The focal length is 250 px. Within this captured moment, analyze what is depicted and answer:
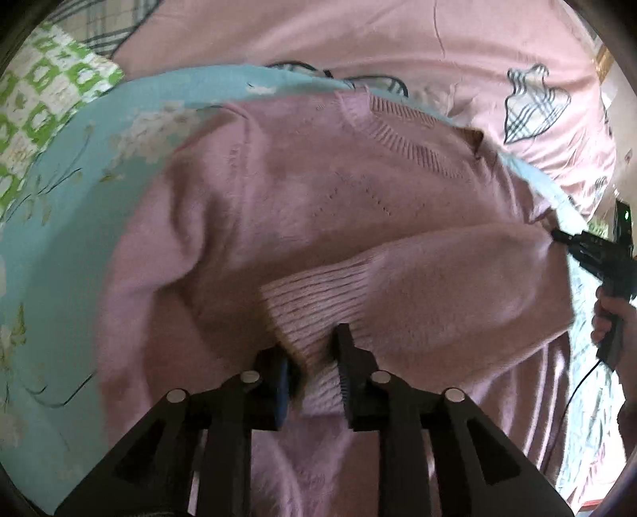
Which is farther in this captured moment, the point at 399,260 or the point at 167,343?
the point at 399,260

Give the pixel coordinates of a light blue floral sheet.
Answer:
(60,239)

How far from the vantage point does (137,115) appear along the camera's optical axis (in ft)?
0.435

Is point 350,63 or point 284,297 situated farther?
point 350,63

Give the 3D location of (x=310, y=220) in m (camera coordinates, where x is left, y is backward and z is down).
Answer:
(0.004, -0.137, -0.025)

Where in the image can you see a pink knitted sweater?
(319, 207)

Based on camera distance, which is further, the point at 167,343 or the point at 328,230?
the point at 328,230

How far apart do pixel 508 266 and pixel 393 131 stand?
0.528 ft

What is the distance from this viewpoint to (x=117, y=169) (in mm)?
122

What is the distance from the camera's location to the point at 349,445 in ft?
0.340

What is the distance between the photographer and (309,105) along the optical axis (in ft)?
0.536

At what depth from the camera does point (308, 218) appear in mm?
136

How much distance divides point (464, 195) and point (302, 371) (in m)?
0.196

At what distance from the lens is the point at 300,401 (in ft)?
0.323

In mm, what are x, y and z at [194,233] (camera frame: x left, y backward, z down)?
(61, -109, -15)

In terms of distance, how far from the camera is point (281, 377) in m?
0.080

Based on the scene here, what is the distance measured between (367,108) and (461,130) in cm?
14.1

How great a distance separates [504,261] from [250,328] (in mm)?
214

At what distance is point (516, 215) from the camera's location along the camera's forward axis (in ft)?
0.751
